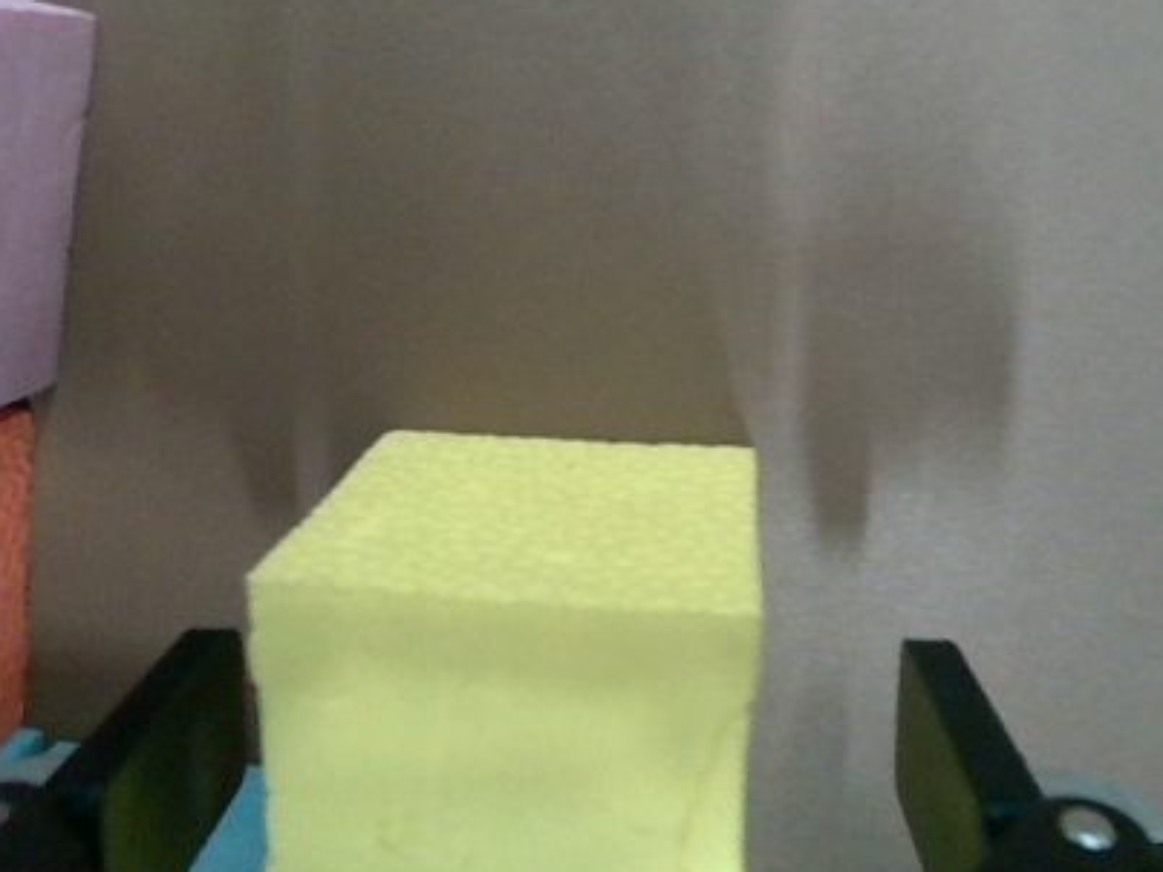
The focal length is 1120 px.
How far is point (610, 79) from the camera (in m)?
0.17
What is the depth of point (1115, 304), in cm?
17.2
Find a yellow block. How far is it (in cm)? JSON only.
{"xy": [503, 636], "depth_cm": 12.2}
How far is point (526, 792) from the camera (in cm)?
12.6
